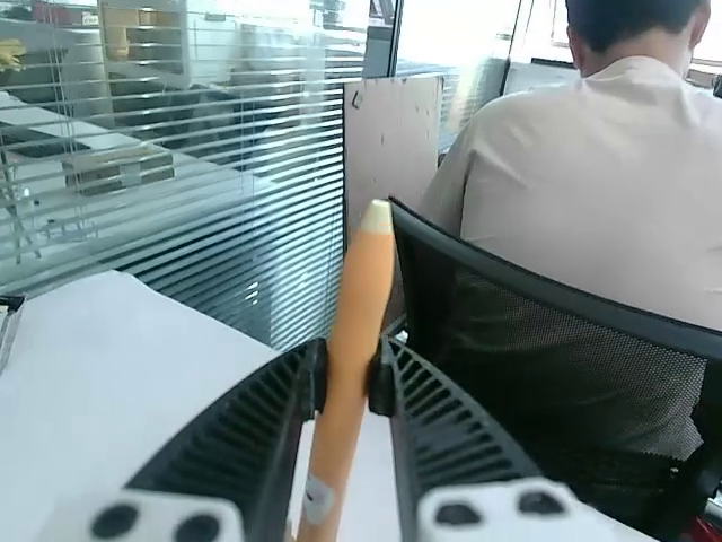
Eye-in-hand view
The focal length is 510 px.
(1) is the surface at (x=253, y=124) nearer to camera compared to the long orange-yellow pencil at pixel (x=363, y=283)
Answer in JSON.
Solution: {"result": false}
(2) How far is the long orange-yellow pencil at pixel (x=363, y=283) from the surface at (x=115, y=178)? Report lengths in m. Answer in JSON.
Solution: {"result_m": 0.753}
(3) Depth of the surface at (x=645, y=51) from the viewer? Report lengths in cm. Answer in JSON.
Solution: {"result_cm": 60.2}
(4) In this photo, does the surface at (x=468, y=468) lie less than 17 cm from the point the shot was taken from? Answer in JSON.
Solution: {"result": true}
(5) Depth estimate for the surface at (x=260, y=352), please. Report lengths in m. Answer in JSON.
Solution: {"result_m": 0.601}
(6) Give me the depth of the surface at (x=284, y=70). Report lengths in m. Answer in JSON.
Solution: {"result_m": 1.004}
